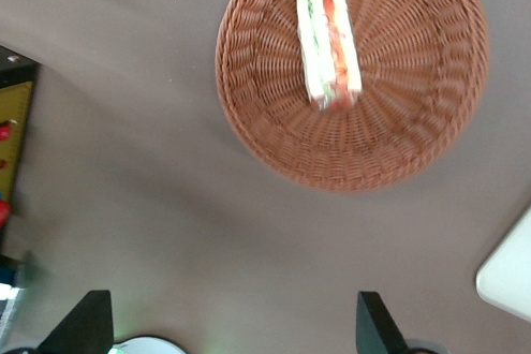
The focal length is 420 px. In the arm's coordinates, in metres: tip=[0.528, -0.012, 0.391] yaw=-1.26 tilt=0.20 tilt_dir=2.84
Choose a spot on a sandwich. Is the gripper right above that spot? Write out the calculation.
Sandwich: at (327, 40)
Spot straight below the gripper: (292, 106)
Offset right in the picture ~ 0.039 m
Offset up in the picture ~ 0.083 m
Picture right, in the arm's axes = (cos(yaw), sin(yaw)) = (cos(-1.26), sin(-1.26)) = (0.306, -0.952)
Picture up, in the arm's axes = (-sin(yaw), cos(yaw)) = (0.952, 0.306)
Move = offset right * picture right + offset up * picture up = 0.039 * (0.306, -0.952) + 0.083 * (0.952, 0.306) = (0.091, -0.012) m
Target = tip + move = (0.528, -0.012) + (0.091, -0.012) = (0.619, -0.024) m
Length of the move = sqrt(0.091**2 + (-0.012)**2) = 0.092 m
Lined up (within 0.02 m)? 0.092 >= 0.02, so no
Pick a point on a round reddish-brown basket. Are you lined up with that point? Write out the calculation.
Round reddish-brown basket: at (404, 115)
Spot straight below the gripper: (292, 106)
Offset right in the picture ~ 0.138 m
Offset up in the picture ~ -0.010 m
Picture right, in the arm's axes = (cos(yaw), sin(yaw)) = (cos(-1.26), sin(-1.26)) = (0.306, -0.952)
Picture up, in the arm's axes = (-sin(yaw), cos(yaw)) = (0.952, 0.306)
Move = offset right * picture right + offset up * picture up = 0.138 * (0.306, -0.952) + (-0.010) * (0.952, 0.306) = (0.033, -0.134) m
Target = tip + move = (0.528, -0.012) + (0.033, -0.134) = (0.561, -0.146) m
Length of the move = sqrt(0.033**2 + (-0.134)**2) = 0.138 m
Lined up (within 0.02 m)? 0.138 >= 0.02, so no
